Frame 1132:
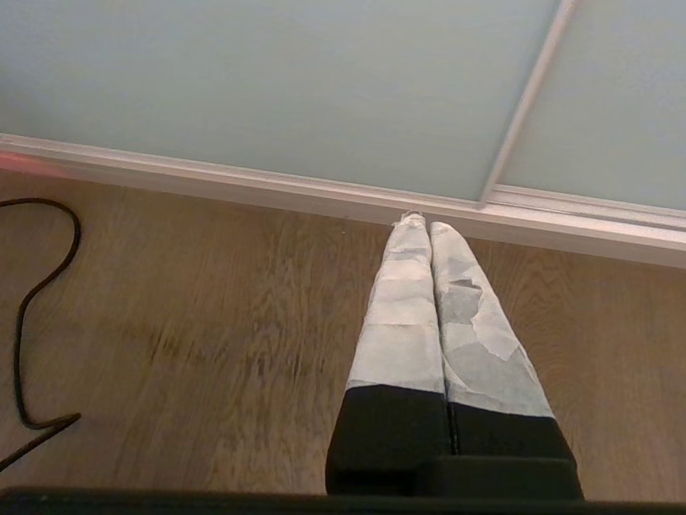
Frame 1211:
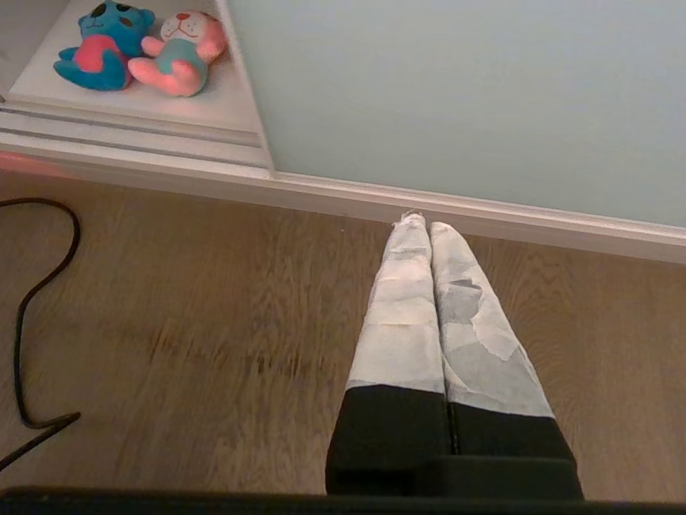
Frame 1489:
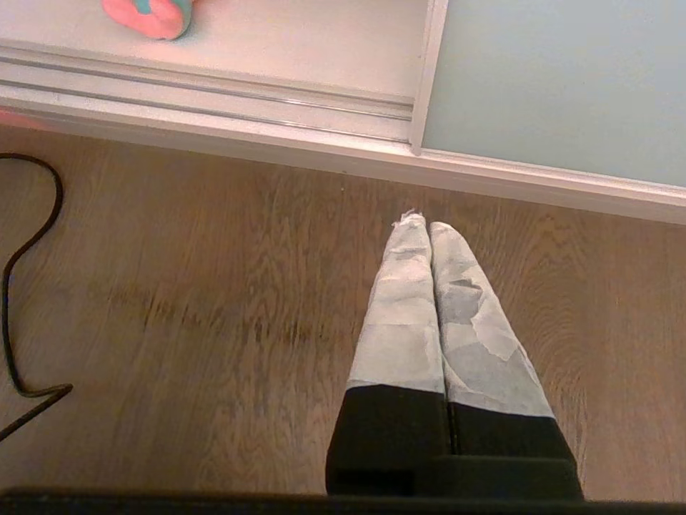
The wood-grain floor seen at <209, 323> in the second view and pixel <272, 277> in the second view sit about 123 millimetres from each other.
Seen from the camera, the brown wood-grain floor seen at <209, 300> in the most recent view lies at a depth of 724 millimetres.
